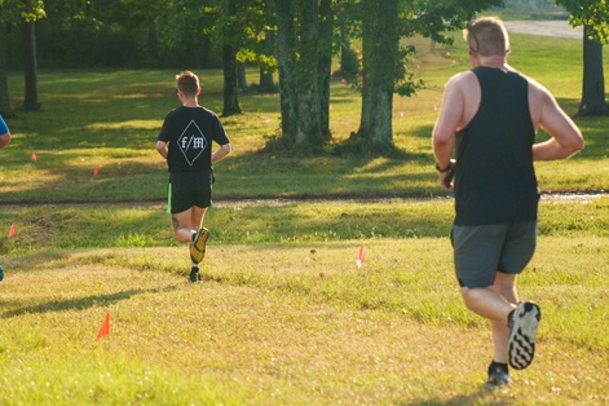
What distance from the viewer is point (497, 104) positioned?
759 cm

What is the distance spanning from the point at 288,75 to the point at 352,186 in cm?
702

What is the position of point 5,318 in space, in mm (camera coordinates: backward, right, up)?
(-10072, -2378, -927)

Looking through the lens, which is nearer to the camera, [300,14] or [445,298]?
[445,298]

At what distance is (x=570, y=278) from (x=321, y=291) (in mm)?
2390

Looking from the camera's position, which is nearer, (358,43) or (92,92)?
(358,43)

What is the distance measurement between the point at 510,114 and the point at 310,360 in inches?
85.1

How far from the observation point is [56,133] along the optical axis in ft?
128

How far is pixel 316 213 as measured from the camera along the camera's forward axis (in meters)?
20.0

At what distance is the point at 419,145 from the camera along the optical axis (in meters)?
33.1

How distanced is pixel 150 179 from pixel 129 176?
3.05 ft

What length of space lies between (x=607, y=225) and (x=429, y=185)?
586 cm

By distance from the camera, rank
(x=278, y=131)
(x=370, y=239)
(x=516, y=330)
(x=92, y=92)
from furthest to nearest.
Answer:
(x=92, y=92) > (x=278, y=131) > (x=370, y=239) > (x=516, y=330)

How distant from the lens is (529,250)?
25.8 feet

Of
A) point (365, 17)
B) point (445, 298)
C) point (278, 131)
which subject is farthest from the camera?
point (278, 131)

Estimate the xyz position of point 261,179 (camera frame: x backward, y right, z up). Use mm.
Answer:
(-25400, -850, 476)

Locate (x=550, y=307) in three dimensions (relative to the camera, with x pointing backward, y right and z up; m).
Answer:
(-10.27, 1.91, -0.81)

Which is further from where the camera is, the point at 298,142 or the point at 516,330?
the point at 298,142

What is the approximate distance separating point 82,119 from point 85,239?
26879mm

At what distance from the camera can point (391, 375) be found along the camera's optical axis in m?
8.14

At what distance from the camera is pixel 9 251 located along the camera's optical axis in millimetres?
16514

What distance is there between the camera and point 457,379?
805cm

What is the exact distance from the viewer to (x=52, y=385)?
755cm
